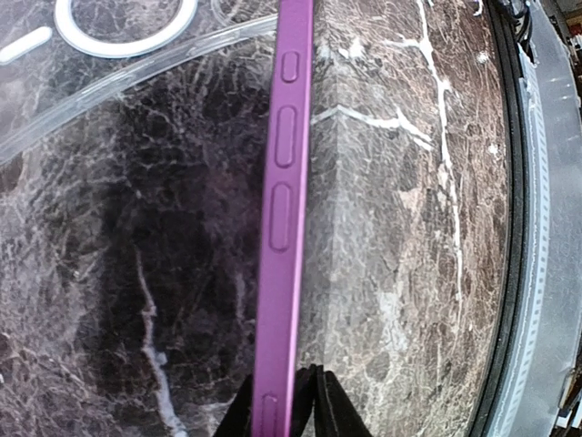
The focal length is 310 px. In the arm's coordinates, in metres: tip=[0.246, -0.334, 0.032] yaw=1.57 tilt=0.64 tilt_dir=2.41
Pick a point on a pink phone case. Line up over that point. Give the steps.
Pink phone case: at (287, 146)
Where the gripper would land: (267, 364)
Offset right in the picture ≈ -0.020 m (as if seen from straight overhead; perspective puts the point's pixel right of the landing spot)
Offset up in the picture ≈ 0.064 m
Picture right, in the arm's axes = (cos(yaw), sin(yaw)) = (cos(1.57), sin(1.57)) = (0.001, 1.000)
Picture up, in the arm's axes = (-sin(yaw), cos(yaw)) = (-1.000, 0.001)
Move = offset right * picture right + offset up * picture up = -0.020 * (0.001, 1.000) + 0.064 * (-1.000, 0.001) = (-0.064, -0.020) m
New position = tip + move = (0.246, -0.334) + (-0.064, -0.020) = (0.182, -0.354) m
Distance to move = sqrt((-0.064)^2 + (-0.020)^2) = 0.067 m
Already lined up (within 0.02 m)? 0.067 >= 0.02, so no
